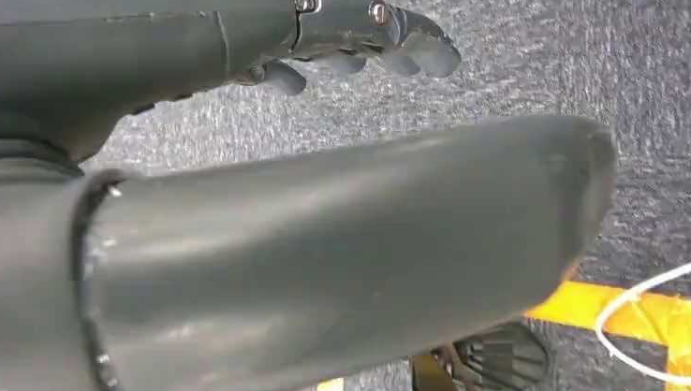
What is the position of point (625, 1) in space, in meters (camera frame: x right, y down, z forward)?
(0.296, -0.206, 0.406)

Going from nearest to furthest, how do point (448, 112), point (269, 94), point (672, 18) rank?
point (672, 18) < point (448, 112) < point (269, 94)

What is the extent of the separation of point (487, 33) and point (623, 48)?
0.148 meters

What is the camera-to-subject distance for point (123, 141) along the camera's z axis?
93.2cm

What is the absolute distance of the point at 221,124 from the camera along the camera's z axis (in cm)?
75.8

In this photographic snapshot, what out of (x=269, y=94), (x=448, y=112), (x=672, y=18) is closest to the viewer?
(x=672, y=18)

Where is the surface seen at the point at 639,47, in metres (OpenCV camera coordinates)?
(0.308, -0.156, 0.402)

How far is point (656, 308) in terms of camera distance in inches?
15.75

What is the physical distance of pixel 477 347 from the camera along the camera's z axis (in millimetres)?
492

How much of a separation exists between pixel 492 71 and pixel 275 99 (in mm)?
359

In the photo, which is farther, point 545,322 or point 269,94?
point 269,94

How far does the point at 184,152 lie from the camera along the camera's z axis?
2.687 feet

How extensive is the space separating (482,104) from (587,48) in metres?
0.126

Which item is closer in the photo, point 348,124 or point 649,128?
point 649,128

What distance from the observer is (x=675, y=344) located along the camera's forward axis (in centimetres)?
39.2

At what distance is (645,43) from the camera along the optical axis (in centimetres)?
39.9

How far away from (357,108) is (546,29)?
0.268m

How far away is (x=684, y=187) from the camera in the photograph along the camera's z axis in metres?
0.387

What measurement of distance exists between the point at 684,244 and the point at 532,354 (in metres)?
0.199

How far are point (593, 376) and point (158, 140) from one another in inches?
33.80

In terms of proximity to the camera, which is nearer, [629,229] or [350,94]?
[629,229]

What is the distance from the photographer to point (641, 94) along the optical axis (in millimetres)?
403

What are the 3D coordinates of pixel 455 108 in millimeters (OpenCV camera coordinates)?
(143, -114, 514)
